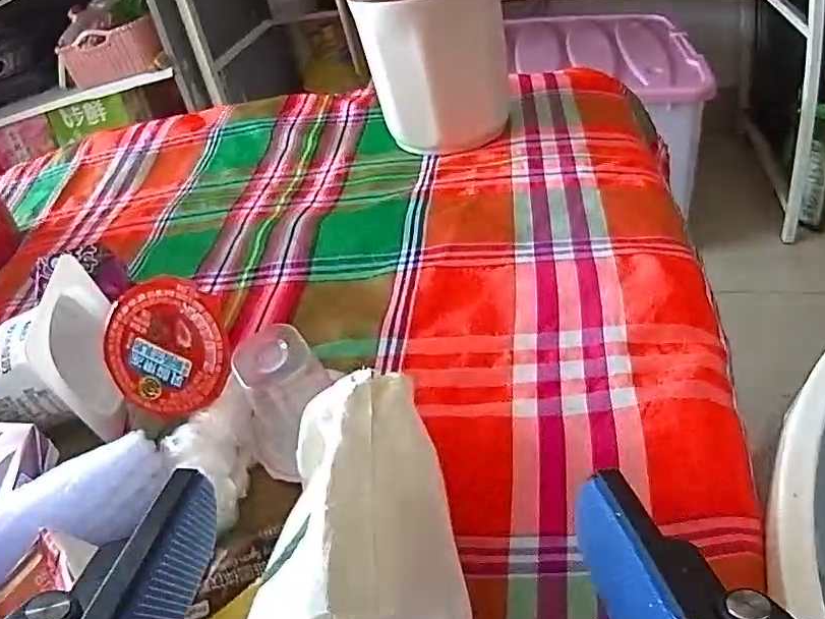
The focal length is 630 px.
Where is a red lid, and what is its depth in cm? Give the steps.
Location: (166, 346)
Edge pixels: (142, 283), (189, 417)
Apparent size = √((189 - 142)² + (417 - 283)²) = 142 px
Physical size ≈ 4.8 cm
Depth = focal length × physical size / apparent size = 630 × 4.8 / 142 = 21.3 cm
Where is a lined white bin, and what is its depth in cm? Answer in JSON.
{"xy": [792, 453], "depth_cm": 16.1}
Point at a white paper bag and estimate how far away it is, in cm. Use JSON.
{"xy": [364, 514], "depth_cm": 12.8}
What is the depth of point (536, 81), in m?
0.391
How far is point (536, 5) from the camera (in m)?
1.053
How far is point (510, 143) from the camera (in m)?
0.337
